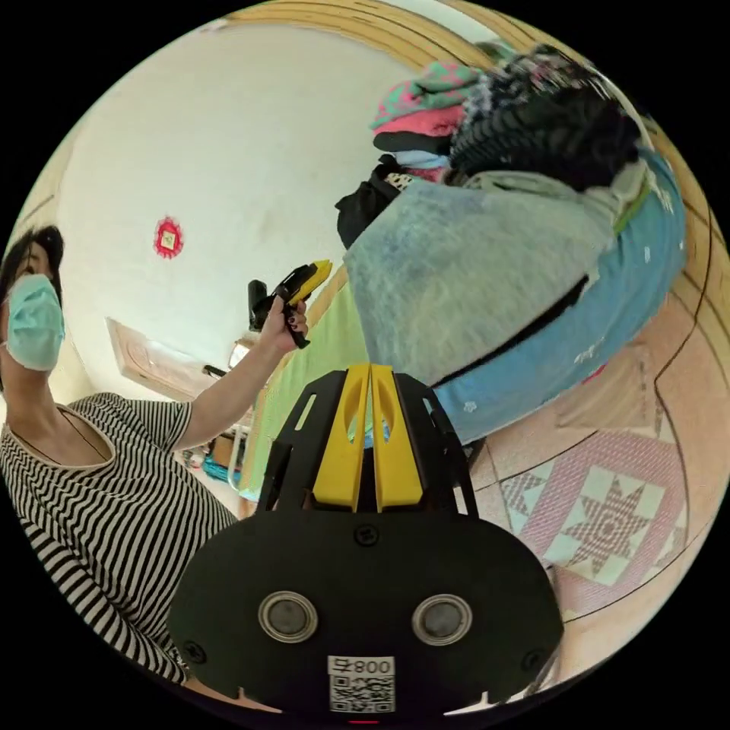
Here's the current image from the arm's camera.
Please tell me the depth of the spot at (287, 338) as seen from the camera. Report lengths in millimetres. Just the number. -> 404
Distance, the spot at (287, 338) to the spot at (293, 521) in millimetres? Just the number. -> 398
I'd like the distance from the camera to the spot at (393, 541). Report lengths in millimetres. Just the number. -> 43
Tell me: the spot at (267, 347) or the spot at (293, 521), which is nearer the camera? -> spot at (293, 521)
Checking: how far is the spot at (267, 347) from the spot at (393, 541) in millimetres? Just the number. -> 420
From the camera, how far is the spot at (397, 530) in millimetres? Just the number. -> 46
